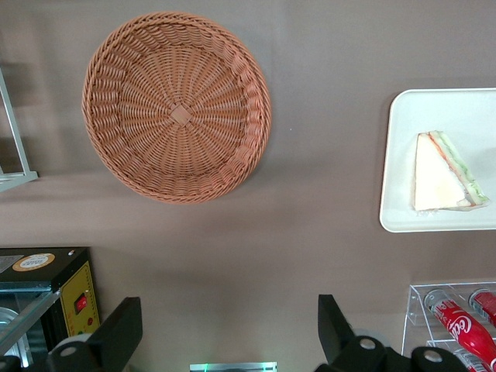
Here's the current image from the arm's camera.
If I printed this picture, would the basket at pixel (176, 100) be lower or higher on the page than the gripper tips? higher
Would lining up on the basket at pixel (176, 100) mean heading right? nope
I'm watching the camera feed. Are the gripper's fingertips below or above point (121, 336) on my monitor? above
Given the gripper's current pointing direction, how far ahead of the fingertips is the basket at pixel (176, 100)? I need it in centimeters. 37
